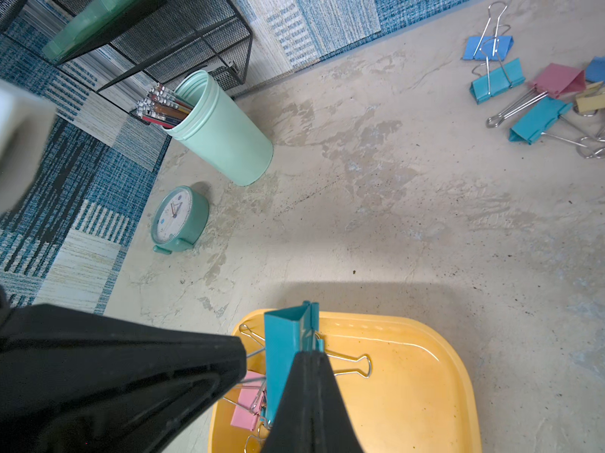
the camera and the surface at (166,58) less than 0.4 m apart? Reply YES or NO.
NO

Which lies at the greater depth: the surface at (483,267) or the surface at (432,19)?
the surface at (432,19)

Estimate the distance that separates the surface at (560,104) and the surface at (103,258).
0.883 m

Range to the surface at (383,146)?
0.370 m

Tell me which of the surface at (560,104) and the surface at (103,258) sits nearer to the lens.
the surface at (560,104)

Can you tell how far the surface at (198,113) is from the camera?
0.366 m

I'm wondering how far the surface at (166,58) is from the surface at (432,19).
0.575 m

